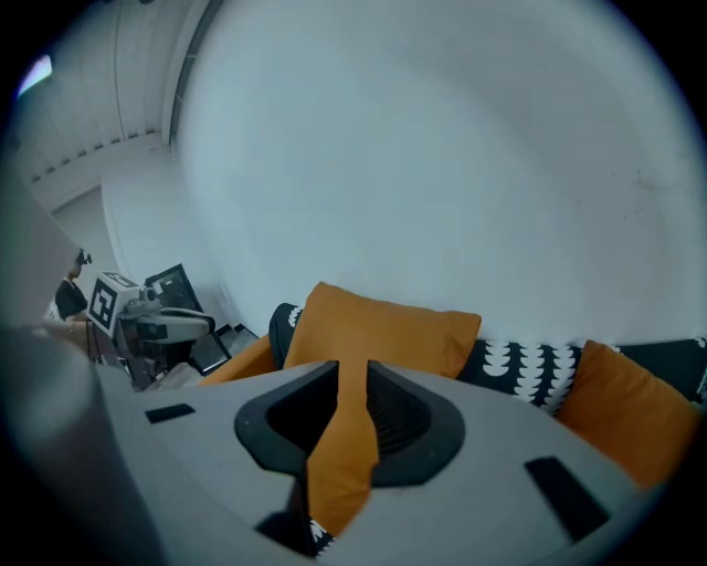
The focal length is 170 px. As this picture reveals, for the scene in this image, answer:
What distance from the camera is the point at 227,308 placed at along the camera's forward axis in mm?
1779

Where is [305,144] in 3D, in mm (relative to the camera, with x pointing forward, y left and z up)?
(332, 118, 333)

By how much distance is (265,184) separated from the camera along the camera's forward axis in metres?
0.47

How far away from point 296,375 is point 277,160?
54.7 cm

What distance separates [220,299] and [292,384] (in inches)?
92.08

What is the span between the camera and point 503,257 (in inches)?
8.60

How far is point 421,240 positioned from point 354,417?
320mm

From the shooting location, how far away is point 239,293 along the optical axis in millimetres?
1208

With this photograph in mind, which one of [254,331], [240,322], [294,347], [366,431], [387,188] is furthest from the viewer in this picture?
[240,322]

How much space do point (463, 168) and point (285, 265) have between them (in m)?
0.59

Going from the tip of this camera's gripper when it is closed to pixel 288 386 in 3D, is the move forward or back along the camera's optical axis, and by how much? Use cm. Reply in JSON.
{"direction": "back", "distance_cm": 3.6}

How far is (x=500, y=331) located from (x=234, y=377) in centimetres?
86.1

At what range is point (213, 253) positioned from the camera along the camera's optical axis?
48.70 inches

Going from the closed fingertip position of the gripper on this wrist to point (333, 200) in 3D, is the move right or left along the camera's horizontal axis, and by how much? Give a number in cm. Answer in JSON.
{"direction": "left", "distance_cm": 4.2}

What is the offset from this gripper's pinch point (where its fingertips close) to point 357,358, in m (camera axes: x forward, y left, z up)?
(0.154, -0.012, -0.076)

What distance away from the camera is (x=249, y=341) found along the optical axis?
1.67 meters

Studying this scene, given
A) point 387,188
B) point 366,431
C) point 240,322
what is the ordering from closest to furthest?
1. point 366,431
2. point 387,188
3. point 240,322

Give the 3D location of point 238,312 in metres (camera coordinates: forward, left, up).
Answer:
(1.605, 1.275, -0.345)

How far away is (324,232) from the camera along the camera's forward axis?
1.378 feet

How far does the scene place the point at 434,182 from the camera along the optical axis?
0.24 m

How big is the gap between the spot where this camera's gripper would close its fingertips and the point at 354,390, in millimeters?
176

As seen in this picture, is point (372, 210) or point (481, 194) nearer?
point (481, 194)

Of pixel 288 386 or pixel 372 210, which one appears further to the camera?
pixel 372 210

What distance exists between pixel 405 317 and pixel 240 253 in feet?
3.10

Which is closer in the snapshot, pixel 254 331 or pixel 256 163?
pixel 256 163

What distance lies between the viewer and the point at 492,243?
223mm

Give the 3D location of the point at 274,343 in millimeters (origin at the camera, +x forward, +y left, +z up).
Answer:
(654, 342, -268)
